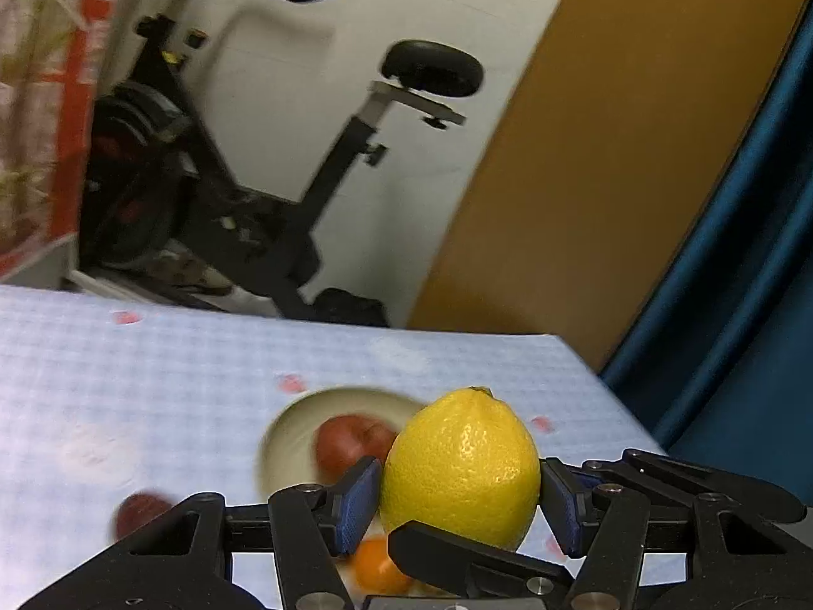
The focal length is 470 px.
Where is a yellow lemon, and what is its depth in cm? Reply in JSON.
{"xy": [460, 470], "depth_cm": 13.2}
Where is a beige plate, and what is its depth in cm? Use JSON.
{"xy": [286, 462], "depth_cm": 31.7}
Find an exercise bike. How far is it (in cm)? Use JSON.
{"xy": [158, 183], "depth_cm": 88.7}
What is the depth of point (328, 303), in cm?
124.6
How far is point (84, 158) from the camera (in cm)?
74.5
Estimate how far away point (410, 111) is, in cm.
108.0
